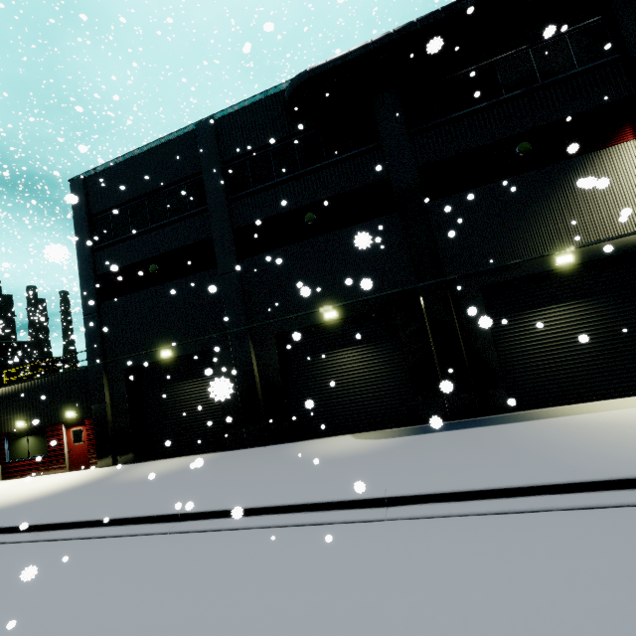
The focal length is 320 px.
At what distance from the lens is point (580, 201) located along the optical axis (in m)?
10.6

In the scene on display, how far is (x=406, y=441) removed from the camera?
968 cm

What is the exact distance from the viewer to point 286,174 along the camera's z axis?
1382 centimetres

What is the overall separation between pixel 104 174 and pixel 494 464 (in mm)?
20803

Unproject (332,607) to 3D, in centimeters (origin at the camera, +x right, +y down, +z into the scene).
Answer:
(19, 377, 414)

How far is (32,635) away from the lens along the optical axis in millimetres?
4789

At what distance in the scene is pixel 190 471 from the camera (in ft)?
36.9

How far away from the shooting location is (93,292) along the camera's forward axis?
52.4ft

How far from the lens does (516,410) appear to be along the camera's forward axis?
10.9 m

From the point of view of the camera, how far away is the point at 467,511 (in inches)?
221

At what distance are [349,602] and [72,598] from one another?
500 cm

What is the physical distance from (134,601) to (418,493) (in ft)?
16.9

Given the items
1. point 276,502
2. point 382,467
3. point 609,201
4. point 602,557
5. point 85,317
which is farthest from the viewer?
point 85,317

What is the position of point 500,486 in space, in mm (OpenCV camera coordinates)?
(3351, 3095, 5844)

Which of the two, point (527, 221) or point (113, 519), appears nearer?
point (113, 519)

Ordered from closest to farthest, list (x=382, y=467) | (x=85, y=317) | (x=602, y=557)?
(x=602, y=557), (x=382, y=467), (x=85, y=317)

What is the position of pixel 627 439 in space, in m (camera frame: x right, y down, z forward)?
(6.60, 2.60, 6.78)

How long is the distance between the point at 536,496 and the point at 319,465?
17.2 ft

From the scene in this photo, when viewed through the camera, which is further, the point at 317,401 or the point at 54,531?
the point at 317,401

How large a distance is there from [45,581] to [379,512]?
6.71m

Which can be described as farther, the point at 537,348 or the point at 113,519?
the point at 537,348

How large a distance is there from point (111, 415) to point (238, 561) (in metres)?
12.9

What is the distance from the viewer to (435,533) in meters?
5.30
